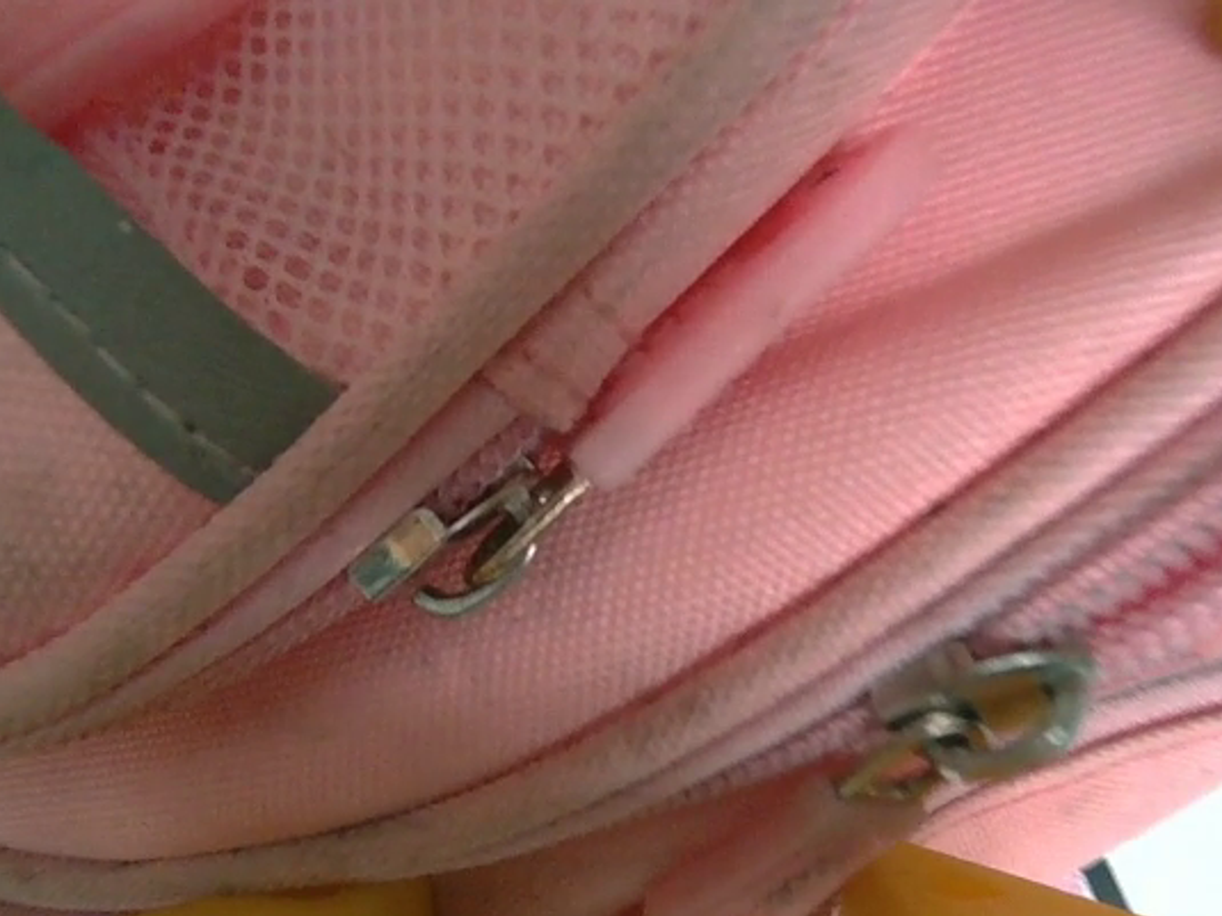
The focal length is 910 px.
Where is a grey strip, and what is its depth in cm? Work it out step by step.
Position in the image: (99, 284)
Endpoints: (5, 318), (112, 200)
Span in the image = √((112 − 5)² + (318 − 200)²) = 159 px
Real span ≈ 1.2 cm
Distance = focal length × real span ÷ span in the image = 910 × 1.2 ÷ 159 = 6.9 cm
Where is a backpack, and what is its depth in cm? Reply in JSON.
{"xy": [850, 437], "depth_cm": 6.6}
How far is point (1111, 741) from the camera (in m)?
0.076
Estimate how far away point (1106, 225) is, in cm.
6.3
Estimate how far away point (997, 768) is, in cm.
7.0
